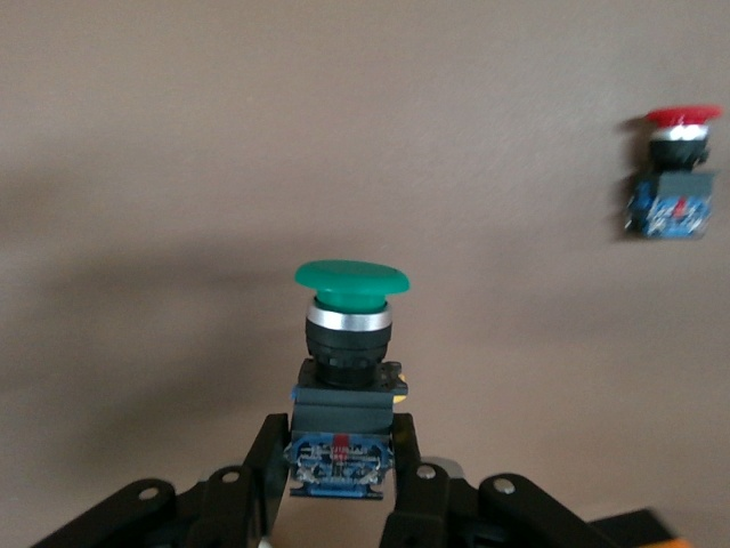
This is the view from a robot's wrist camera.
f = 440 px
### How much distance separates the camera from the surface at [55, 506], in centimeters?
33.3 cm

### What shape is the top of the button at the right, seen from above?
Round, like a mushroom cap

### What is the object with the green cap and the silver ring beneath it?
It is a push button with a mushroom-shaped head.

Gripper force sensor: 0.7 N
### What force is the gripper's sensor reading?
The gripper force sensor reads 0.7 N.

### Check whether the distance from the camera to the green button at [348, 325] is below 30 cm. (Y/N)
Y

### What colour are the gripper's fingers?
The gripper's fingers are mostly black.

